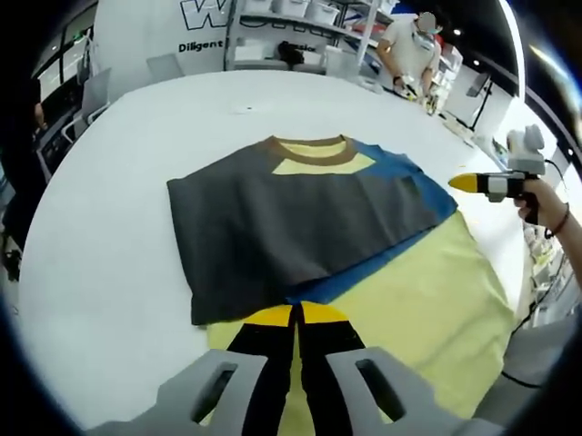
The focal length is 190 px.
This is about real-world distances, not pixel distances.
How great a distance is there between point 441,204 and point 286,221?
0.763 ft

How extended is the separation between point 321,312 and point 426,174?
0.325 metres

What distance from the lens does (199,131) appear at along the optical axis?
0.251 metres

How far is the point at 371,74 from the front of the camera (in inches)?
94.78

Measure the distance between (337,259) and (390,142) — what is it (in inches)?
12.51

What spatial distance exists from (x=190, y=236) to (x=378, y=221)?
0.172 m

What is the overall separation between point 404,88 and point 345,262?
1436mm

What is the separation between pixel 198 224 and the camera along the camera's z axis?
144 millimetres

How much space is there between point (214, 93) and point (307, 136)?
0.329 metres

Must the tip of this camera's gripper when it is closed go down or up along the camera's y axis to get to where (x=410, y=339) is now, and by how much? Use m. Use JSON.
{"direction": "down", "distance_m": 0.046}

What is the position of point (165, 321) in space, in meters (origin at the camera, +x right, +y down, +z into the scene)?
(-0.089, 0.071, 0.096)

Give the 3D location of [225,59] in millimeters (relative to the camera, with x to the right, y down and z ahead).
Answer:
(-829, -1884, 1601)

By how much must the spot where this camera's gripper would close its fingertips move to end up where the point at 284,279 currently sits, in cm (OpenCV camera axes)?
(-0.5, -0.8, 0.3)

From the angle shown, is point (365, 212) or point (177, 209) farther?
point (365, 212)

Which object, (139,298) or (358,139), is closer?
(139,298)

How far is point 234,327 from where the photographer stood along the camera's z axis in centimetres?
10.4

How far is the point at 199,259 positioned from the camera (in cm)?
12.6

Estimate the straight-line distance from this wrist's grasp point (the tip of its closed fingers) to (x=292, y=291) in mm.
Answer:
1

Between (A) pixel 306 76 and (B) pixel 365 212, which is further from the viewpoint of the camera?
(A) pixel 306 76

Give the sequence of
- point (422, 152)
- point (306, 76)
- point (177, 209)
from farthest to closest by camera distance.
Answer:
point (306, 76) > point (422, 152) > point (177, 209)

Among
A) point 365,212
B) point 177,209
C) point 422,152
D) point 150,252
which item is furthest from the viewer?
point 422,152

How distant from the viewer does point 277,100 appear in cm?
38.8

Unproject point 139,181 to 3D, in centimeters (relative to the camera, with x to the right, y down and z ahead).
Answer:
(-18.5, -4.4, 17.0)

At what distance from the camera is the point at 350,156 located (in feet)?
0.838

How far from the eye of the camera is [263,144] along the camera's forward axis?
239mm

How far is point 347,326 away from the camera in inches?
3.12

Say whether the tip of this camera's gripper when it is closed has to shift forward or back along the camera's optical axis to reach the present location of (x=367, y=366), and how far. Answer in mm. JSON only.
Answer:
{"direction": "back", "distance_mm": 73}
